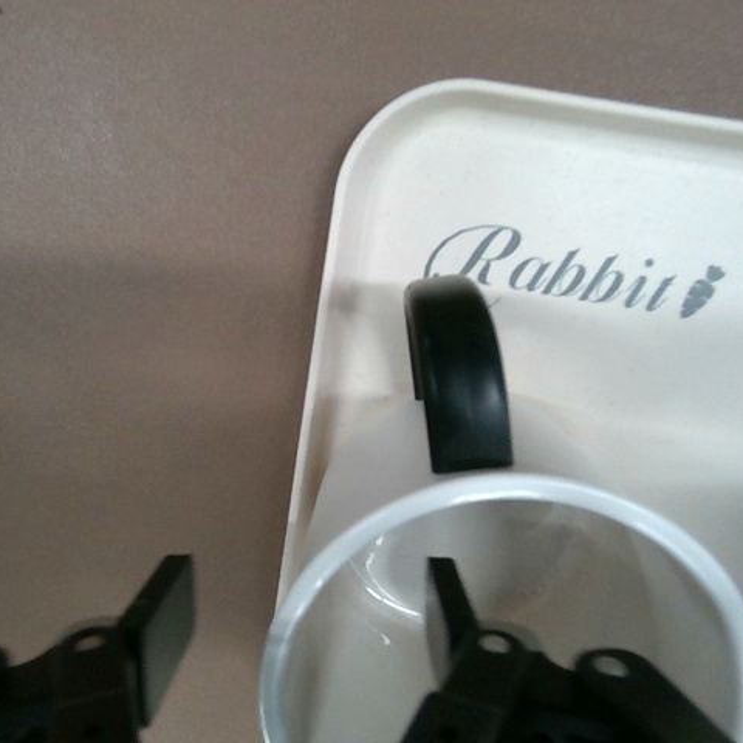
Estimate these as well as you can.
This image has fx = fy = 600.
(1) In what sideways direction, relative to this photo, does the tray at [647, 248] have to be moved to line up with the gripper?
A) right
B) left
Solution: B)
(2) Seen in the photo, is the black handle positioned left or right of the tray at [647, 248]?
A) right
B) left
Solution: B)
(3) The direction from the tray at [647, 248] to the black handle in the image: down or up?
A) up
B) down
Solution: B)
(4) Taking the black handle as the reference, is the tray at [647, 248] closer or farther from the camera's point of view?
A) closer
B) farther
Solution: B)
